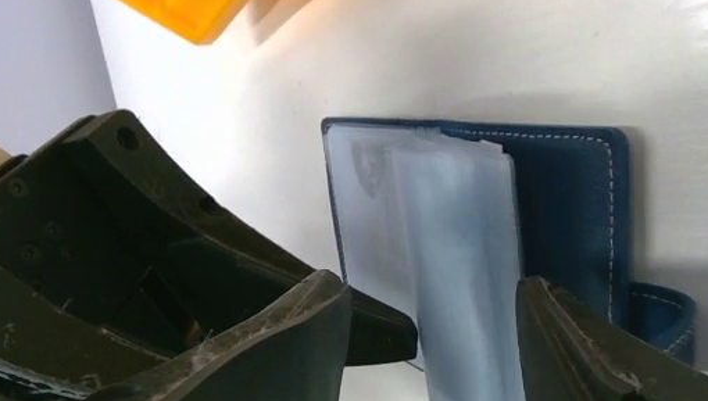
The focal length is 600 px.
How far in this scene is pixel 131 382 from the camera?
0.084 metres

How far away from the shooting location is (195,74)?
43.9 centimetres

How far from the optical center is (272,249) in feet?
0.658

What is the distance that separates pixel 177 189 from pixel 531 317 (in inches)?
4.84

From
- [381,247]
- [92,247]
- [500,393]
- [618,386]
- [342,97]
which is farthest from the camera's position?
[342,97]

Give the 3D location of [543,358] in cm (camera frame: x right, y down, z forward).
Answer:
(3.7, 3.1, 11.2)

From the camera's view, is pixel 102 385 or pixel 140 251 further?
pixel 140 251

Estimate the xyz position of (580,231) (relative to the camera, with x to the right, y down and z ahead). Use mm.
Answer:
(61, 8, 154)

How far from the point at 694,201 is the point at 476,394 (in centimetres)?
8.7

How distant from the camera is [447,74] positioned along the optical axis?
199 mm

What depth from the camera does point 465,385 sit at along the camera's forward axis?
7.15 inches

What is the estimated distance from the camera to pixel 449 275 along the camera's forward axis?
181 millimetres

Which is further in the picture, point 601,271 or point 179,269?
point 179,269

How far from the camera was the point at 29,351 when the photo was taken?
0.147 m

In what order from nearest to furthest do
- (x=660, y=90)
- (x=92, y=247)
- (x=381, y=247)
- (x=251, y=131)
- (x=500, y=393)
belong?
(x=660, y=90) → (x=500, y=393) → (x=92, y=247) → (x=381, y=247) → (x=251, y=131)

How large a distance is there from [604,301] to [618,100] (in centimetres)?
5.2

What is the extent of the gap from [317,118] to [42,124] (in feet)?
1.756

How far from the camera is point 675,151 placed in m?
0.132

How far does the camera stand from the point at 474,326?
17.4 cm

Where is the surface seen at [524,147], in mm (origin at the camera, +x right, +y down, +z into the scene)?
(49, -15, 168)

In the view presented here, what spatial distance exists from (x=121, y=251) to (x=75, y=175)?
0.027m

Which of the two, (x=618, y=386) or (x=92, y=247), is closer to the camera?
(x=618, y=386)
